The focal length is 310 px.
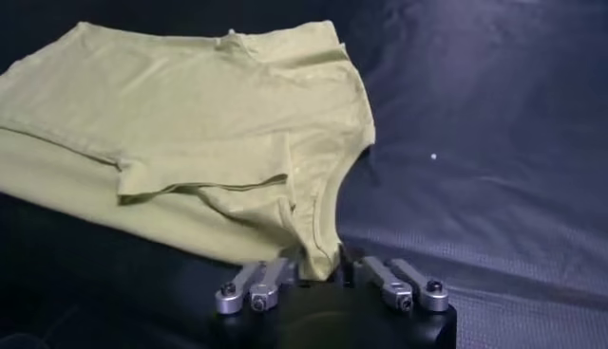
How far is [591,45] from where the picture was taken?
1.323 ft

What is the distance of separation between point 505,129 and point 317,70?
23.1cm

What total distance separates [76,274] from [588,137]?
509 millimetres

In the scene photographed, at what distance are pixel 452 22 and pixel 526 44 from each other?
109 millimetres

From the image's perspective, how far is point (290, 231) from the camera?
25.1cm

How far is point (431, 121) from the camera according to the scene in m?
0.349

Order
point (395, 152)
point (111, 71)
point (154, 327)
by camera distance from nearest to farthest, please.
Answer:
1. point (154, 327)
2. point (395, 152)
3. point (111, 71)

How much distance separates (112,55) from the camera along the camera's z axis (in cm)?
48.8

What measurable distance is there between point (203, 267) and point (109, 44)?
45.8 cm

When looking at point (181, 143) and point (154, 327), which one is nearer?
point (154, 327)

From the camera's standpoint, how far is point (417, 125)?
347 millimetres

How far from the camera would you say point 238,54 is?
43.8 cm

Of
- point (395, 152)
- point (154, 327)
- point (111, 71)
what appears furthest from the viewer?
point (111, 71)

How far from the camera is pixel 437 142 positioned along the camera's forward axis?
32.8 cm

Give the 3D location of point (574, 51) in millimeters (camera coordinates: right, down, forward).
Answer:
(347, -165, 401)

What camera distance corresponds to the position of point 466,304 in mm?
228

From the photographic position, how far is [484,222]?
10.53 inches

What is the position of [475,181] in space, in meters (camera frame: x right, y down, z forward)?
(0.160, 0.002, 0.294)

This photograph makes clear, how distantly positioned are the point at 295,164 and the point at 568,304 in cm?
23.2

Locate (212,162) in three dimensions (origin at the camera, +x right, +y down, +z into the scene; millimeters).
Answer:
(-88, -16, 294)

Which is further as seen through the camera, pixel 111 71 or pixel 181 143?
pixel 111 71

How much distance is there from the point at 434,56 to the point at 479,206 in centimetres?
24.3

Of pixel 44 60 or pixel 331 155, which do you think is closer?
pixel 331 155
